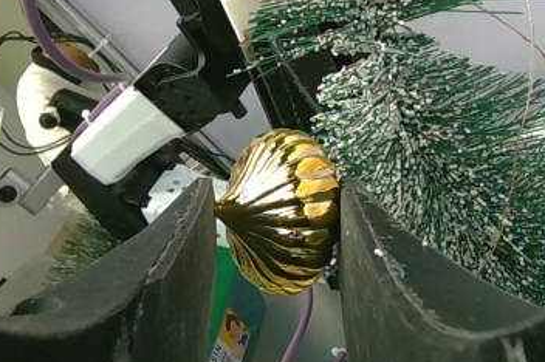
Q: Would the claim 'the glittery gold ornament @ (279, 206) sits to the left of the tree @ (457, 144) from the camera's view' be a mistake?
A: no
Q: Which side of the tree @ (457, 144) would you tap to send it away from the middle of the picture, left or right?
A: left
